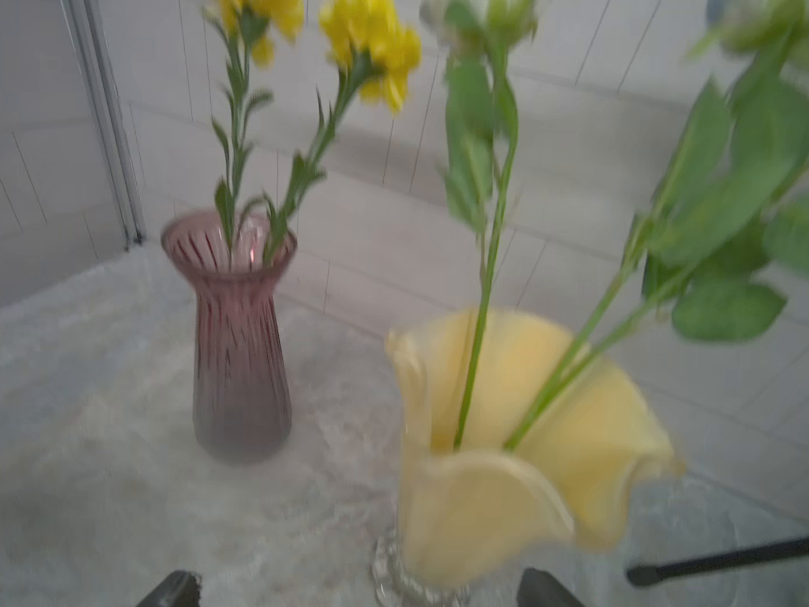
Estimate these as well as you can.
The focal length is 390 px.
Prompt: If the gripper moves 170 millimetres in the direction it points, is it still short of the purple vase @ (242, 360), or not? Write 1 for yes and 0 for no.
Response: 1

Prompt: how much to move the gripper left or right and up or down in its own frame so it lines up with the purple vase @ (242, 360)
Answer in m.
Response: left: 0.11 metres; down: 0.07 metres

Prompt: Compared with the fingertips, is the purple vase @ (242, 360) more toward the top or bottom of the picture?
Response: top

